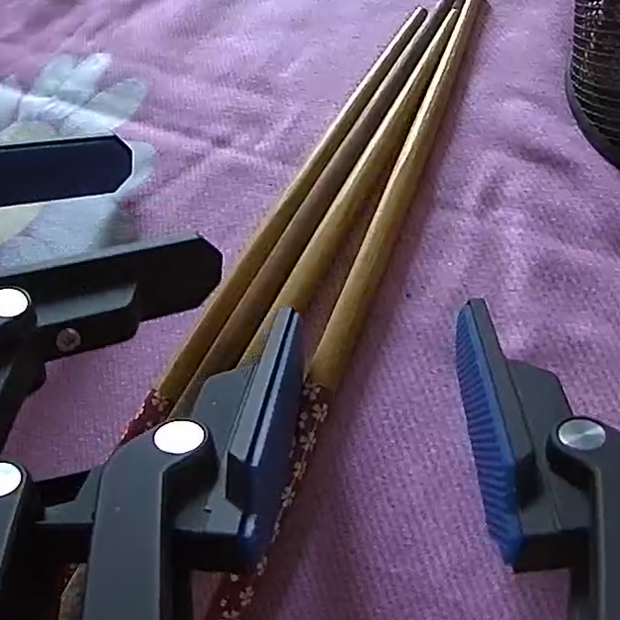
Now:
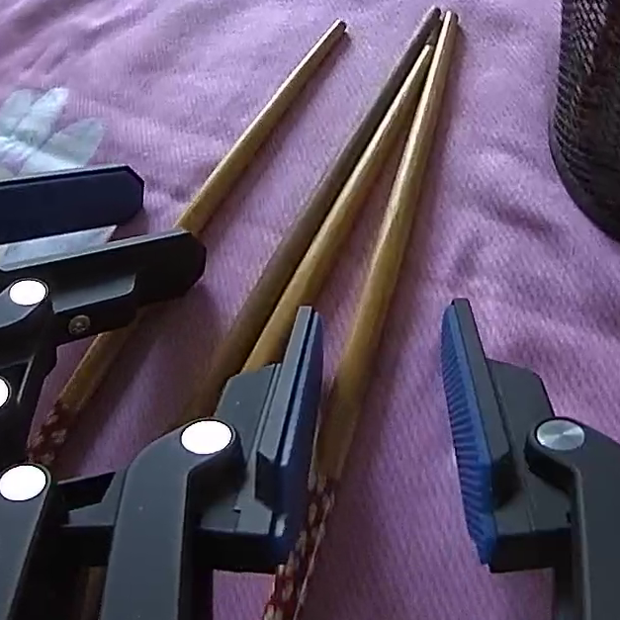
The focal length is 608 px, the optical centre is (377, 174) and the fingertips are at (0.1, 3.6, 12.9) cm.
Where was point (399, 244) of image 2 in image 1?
[411, 181]
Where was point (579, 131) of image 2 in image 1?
[593, 74]
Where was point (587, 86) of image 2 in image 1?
[598, 38]
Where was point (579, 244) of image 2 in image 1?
[596, 178]
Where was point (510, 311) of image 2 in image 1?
[532, 236]
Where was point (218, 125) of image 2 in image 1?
[256, 80]
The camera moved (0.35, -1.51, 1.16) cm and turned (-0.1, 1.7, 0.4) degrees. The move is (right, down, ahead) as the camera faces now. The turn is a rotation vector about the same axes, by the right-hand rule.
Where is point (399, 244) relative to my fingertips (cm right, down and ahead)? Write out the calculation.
Same point in image 1: (411, 181)
Lens distortion: small
Corrected for the turn = (411, 181) rotated by (0.1, -1.7, -0.4) degrees = (393, 180)
Shift in y = 180 - 244 = -64 px
Pixels from centre = 180 - 174 = 6 px
Depth = (focal length * move down - pixels from centre * move ahead) / shift = (608 * (-1.51) - 6 * 1.16) / (-64) = (-918.08 - 6.96) / (-64) = -925.04 / (-64) = 14.5 cm
Right of the camera = (x - centre x) * depth / focal length = (399 - 377) * 14.5 / 608 = 0.5 cm
Down from the camera = (y - centre y) * depth / focal length = (244 - 174) * 14.5 / 608 = 1.7 cm
Offset = (right, down, depth) - fingertips = (0.5, 1.7, 14.5) - (0.1, 3.6, 12.9) = (0.4, -1.9, 1.6) cm
Between the fingers? no
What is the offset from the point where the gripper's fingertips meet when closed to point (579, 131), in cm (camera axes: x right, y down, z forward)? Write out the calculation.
Same point in image 1: (593, 74)
Lens distortion: noticeable, but triangulation still works here
Corrected for the turn = (593, 74) rotated by (0.1, -1.7, -0.4) degrees = (572, 72)
Shift in y = 72 - 131 = -59 px
Pixels from centre = 72 - 174 = -102 px
Depth = (focal length * move down - pixels from centre * move ahead) / shift = (608 * (-1.51) - (-102) * 1.16) / (-59) = (-918.08 - (-118.32)) / (-59) = -799.76 / (-59) = 13.6 cm
Right of the camera: about 4.7 cm
Down from the camera: about -1.0 cm
Offset = (right, down, depth) - fingertips = (4.7, -1.0, 13.6) - (0.1, 3.6, 12.9) = (4.6, -4.6, 0.7) cm
Between the fingers? no
